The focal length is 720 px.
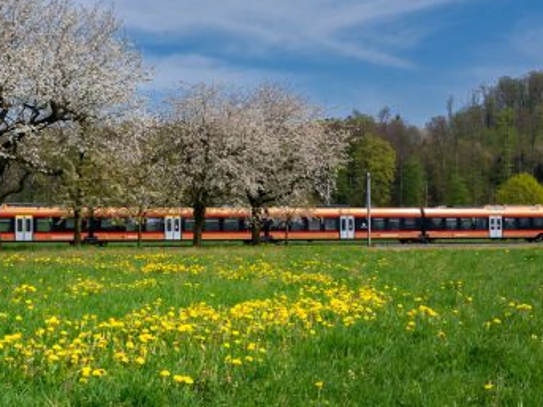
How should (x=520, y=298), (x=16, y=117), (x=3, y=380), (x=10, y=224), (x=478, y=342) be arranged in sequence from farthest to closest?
(x=10, y=224), (x=16, y=117), (x=520, y=298), (x=478, y=342), (x=3, y=380)

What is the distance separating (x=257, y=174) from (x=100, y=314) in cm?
3559

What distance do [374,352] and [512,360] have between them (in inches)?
50.8

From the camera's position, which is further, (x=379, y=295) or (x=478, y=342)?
(x=379, y=295)

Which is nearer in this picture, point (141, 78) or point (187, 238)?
point (141, 78)

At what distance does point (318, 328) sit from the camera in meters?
8.02

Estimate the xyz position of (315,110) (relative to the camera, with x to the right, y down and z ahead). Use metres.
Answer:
(3.22, -6.74, 51.44)

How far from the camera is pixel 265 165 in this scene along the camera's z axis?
45.5 metres

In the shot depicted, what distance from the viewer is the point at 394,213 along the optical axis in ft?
194

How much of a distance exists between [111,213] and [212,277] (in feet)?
113

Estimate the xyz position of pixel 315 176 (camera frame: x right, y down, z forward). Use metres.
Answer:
(3.00, -1.81, 48.03)

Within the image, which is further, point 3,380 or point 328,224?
point 328,224

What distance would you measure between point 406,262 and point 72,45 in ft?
60.8

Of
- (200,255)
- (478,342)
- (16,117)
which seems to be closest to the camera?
(478,342)

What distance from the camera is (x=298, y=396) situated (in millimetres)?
5317

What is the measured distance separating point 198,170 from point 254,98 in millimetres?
8754

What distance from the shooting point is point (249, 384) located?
18.9ft

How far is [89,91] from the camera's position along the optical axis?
31.1 metres

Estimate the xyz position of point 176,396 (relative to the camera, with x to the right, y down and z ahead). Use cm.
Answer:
(-67, 138, 528)

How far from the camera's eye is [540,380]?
577 cm

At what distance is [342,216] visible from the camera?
191 feet

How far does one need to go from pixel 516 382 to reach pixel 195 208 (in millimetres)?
39279

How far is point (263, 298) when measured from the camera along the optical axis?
10783 mm
